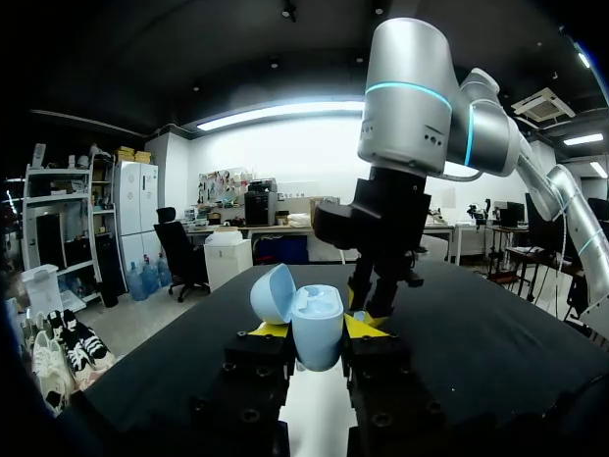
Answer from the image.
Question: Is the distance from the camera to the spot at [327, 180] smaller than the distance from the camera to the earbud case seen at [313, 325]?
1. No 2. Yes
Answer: 1.

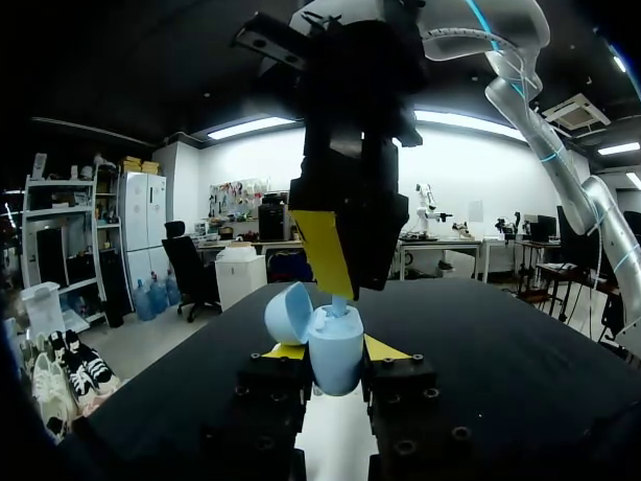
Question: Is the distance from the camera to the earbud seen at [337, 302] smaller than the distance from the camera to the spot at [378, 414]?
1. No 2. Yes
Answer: 1.

